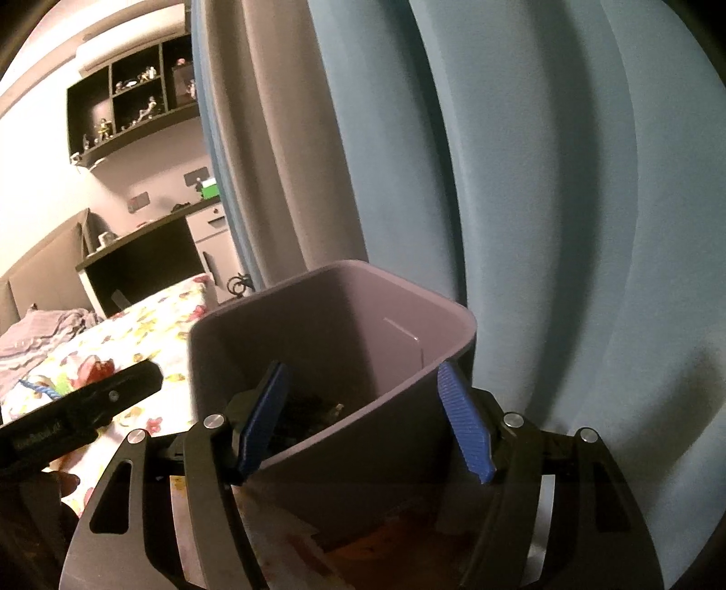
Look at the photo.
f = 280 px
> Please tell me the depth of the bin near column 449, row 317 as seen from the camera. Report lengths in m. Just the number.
0.245
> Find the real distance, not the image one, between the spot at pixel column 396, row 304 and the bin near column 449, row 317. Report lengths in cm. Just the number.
8.2
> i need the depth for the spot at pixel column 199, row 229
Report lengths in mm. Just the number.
1230
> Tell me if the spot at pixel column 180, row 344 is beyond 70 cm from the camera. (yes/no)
No
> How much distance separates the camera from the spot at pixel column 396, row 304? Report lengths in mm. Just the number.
316
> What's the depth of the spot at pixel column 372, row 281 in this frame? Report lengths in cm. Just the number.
34.3
